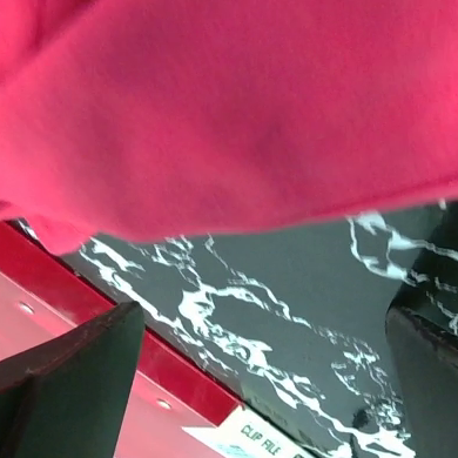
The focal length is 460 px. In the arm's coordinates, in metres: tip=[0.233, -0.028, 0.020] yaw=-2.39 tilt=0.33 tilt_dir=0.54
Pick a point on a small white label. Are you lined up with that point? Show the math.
Small white label: pixel (243, 438)
Where the gripper would land: (279, 284)
Offset right in the image ~ -0.015 m
Offset up in the image ~ -0.123 m
Image right, in the arm's axes = (cos(yaw), sin(yaw)) = (cos(-2.39), sin(-2.39)) = (-0.731, -0.683)
Image up, in the arm's axes = (-sin(yaw), cos(yaw)) = (0.683, -0.731)
Move = offset right * image right + offset up * image up = -0.015 * (-0.731, -0.683) + (-0.123) * (0.683, -0.731) = (-0.073, 0.100) m
Goal = tip + move = (0.233, -0.028) + (-0.073, 0.100) = (0.160, 0.072) m
Distance to move = sqrt((-0.073)**2 + 0.100**2) = 0.124 m
Lined up (within 0.02 m)? 0.124 >= 0.02, so no
